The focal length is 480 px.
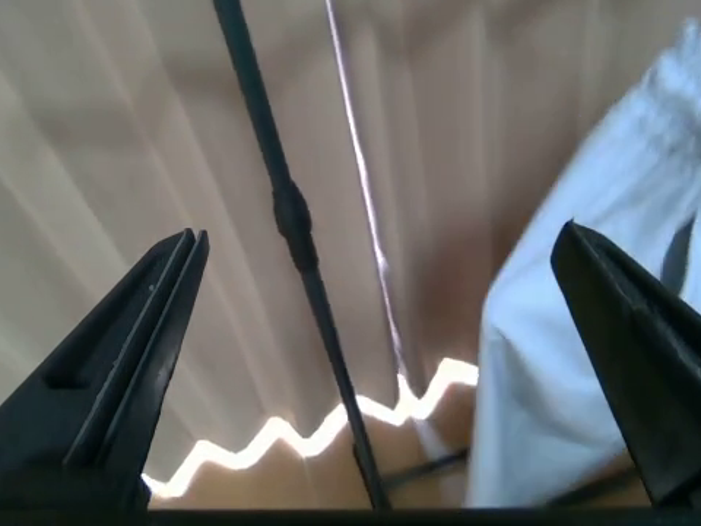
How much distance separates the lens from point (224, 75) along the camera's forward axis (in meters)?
0.561

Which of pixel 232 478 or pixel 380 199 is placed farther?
pixel 232 478

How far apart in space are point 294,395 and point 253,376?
109mm

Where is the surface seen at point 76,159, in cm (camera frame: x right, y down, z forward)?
(-32.6, -12.3, 55.9)

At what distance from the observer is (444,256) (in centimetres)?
84.0

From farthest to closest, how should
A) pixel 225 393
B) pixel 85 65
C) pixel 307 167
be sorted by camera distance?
pixel 225 393 > pixel 307 167 > pixel 85 65

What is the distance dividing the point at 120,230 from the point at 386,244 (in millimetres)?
391

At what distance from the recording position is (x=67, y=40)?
1.592 ft

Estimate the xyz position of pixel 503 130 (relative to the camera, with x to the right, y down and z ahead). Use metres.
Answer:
(0.231, -0.201, 0.723)

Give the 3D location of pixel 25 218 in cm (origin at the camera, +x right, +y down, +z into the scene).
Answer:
(-40.5, -5.6, 58.2)

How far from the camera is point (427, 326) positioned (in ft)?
3.078

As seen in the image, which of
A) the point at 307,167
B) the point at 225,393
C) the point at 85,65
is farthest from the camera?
the point at 225,393

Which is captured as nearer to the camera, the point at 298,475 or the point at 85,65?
the point at 85,65

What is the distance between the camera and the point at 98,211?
60.4 cm

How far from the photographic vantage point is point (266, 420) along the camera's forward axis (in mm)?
984

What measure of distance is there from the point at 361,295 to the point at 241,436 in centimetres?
41.9

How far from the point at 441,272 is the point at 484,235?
0.098 meters

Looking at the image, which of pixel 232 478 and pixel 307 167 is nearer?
pixel 307 167

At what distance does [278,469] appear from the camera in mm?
1095

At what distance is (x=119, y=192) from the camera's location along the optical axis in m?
0.598

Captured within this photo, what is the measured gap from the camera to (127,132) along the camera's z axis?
55.6cm

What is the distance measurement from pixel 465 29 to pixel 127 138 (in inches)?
17.37

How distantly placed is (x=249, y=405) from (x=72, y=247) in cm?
46.3
